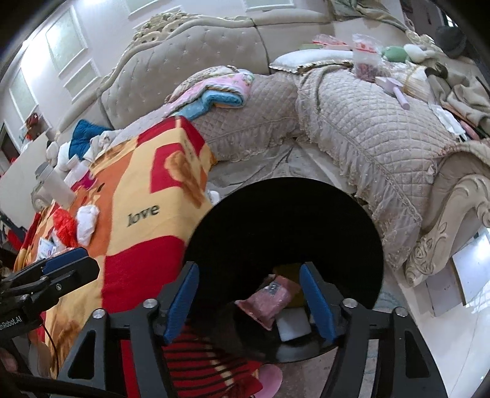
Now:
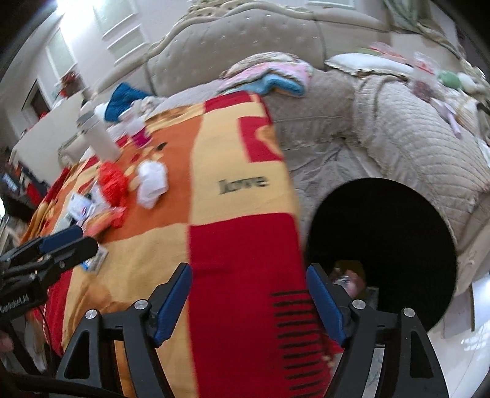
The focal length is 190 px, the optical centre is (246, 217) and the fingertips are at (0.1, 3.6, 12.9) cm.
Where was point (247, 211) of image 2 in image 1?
[141, 238]
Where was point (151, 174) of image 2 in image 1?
[83, 217]
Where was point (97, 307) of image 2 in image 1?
[61, 328]
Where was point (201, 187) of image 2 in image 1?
[116, 222]
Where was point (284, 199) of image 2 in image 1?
[168, 223]
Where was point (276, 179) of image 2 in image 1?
[166, 205]
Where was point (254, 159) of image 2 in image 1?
[154, 189]
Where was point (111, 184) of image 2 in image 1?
[62, 228]
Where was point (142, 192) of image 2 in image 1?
[79, 234]
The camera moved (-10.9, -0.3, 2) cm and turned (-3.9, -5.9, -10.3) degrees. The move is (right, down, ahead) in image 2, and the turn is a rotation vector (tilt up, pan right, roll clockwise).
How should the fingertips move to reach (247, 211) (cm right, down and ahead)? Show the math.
Same point in image 1: (141, 238)
Lens distortion: too large to triangulate
Depth ≈ 19.6 cm
Right of the camera = (x − centre x) × depth ÷ focal length = (247 − 246) × 19.6 ÷ 190 = 0.1 cm
Down from the camera = (y − centre y) × depth ÷ focal length = (211 − 217) × 19.6 ÷ 190 = -0.6 cm
From the fingertips = (right, down, depth) − fingertips = (0.1, -0.6, 19.6) − (0.1, 3.6, 12.9) = (0.0, -4.2, 6.7) cm
Between the fingers? no
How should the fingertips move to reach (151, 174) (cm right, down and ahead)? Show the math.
Same point in image 1: (83, 217)
Lens distortion: too large to triangulate
Depth ≈ 21.9 cm
Right of the camera ≈ -12.3 cm
Down from the camera ≈ -5.6 cm
From the fingertips = (right, down, depth) − fingertips = (-12.3, -5.6, 21.9) − (0.1, 3.6, 12.9) = (-12.4, -9.2, 9.0) cm
Between the fingers? no
